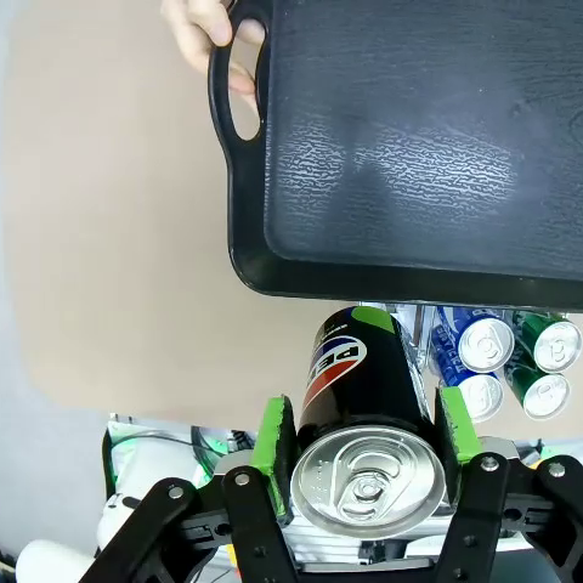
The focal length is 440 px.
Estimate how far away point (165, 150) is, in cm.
45.6
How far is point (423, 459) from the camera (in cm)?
13.3
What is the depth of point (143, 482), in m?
0.640
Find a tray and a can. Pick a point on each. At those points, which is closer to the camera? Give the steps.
Tray: at (473, 152), depth ~ 30.3 cm
Can: at (484, 337), depth ~ 37.6 cm
Compare the depths: 30.3 < 37.6
Closer to the camera: tray
